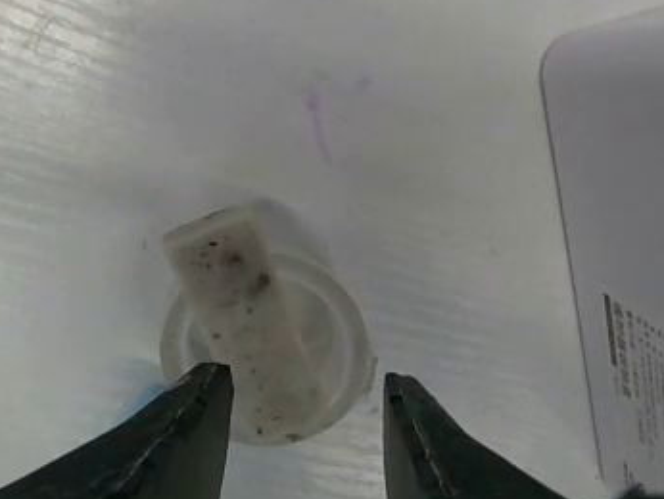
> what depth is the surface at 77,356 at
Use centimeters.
19.3cm
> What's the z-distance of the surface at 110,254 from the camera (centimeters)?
18.8cm
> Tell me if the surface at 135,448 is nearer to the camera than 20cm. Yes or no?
yes
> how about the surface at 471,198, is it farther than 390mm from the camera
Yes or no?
no
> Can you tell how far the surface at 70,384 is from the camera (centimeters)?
19.4cm
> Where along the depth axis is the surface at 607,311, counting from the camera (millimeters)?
194mm
